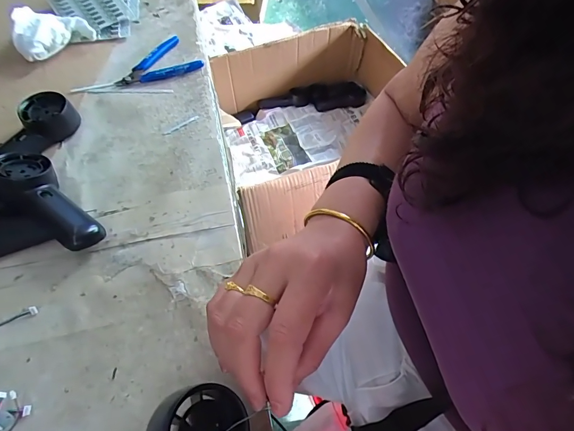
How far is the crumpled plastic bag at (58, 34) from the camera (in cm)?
51.5
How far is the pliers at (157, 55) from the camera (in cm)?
51.0
